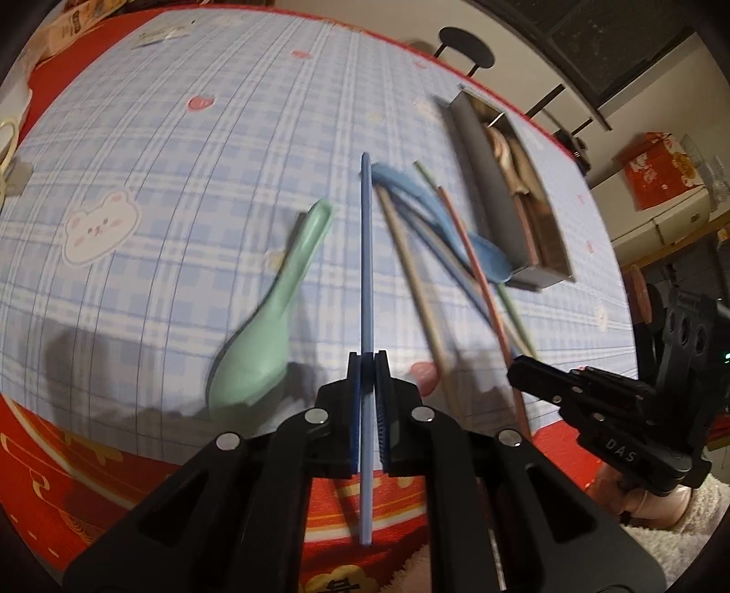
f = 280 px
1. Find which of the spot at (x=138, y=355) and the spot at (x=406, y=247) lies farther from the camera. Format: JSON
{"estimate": "spot at (x=406, y=247)"}
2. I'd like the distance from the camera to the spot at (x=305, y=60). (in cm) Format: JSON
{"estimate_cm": 24.7}
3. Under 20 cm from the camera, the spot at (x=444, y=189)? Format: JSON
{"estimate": false}
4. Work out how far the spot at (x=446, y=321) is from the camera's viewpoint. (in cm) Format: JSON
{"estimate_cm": 20.1}
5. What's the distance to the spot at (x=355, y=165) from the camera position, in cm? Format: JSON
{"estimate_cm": 21.5}
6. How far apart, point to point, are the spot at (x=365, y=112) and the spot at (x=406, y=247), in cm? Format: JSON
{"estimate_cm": 15.9}
